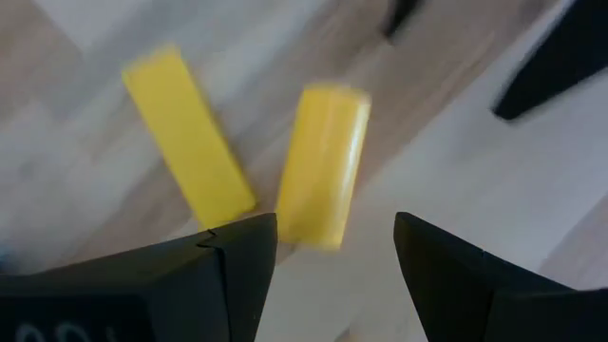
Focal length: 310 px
<question>Range to the spot at (78, 28)?
a) 9 centimeters
b) 14 centimeters
c) 23 centimeters</question>
<answer>b</answer>
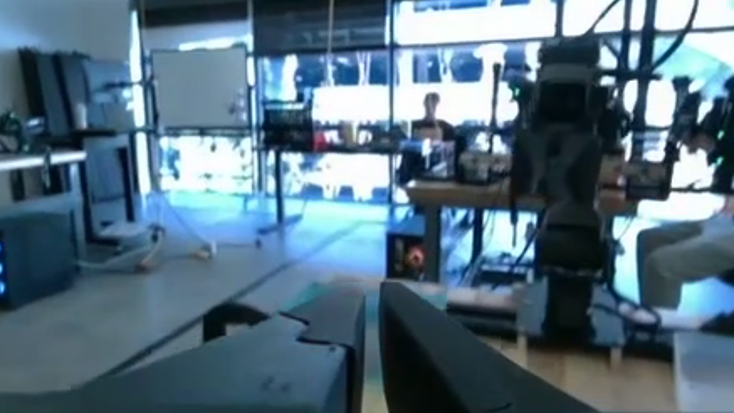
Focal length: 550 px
<question>Range to the spot at (283, 52)?
a) 998 centimeters
b) 1909 centimeters
c) 522 centimeters</question>
<answer>c</answer>
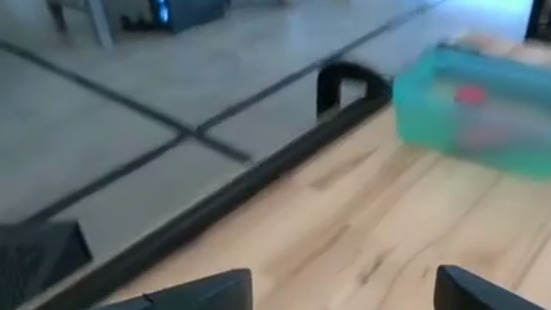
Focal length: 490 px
<question>Range to the spot at (247, 223)?
a) 45 centimeters
b) 81 centimeters
c) 145 centimeters</question>
<answer>a</answer>
